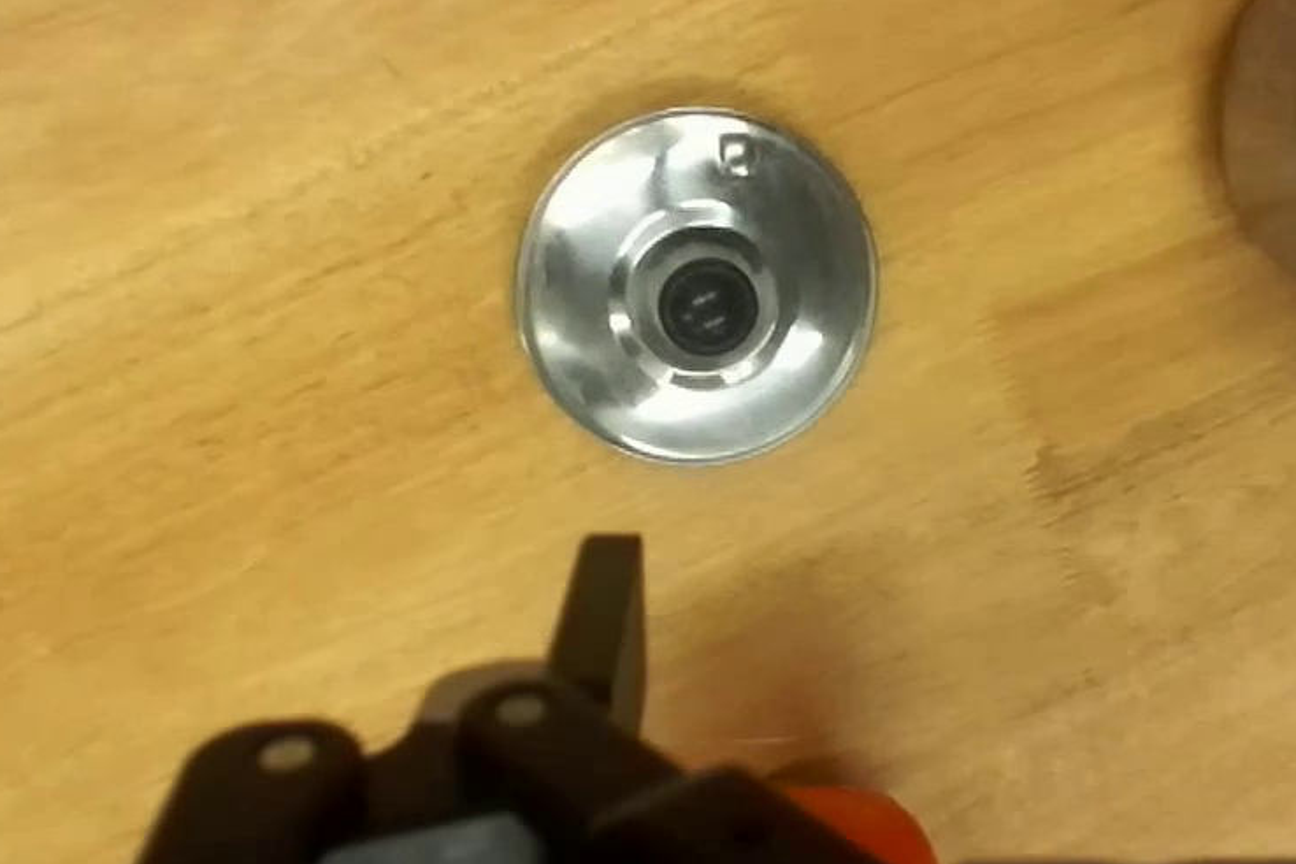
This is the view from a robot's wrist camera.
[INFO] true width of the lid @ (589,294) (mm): 96
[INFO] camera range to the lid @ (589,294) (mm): 330
